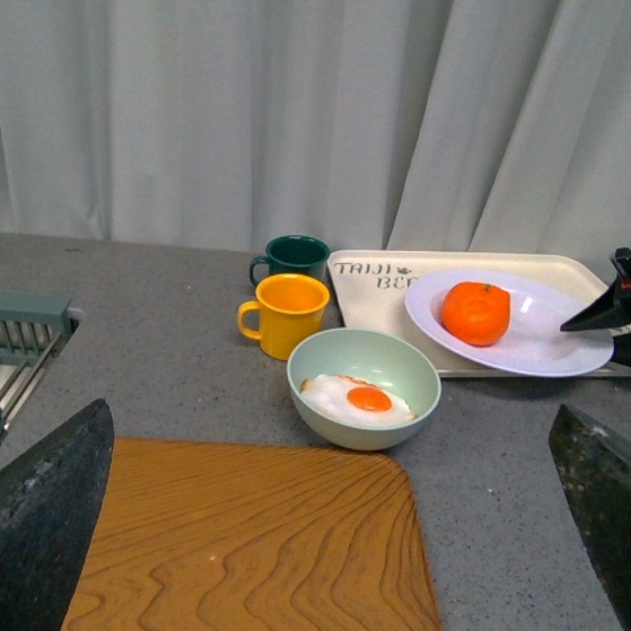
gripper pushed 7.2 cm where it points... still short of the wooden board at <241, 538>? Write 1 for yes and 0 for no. 1
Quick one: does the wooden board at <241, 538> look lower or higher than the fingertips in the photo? The wooden board at <241, 538> is lower in the photo.
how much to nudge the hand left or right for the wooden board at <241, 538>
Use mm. 37 mm to the left, more or less.
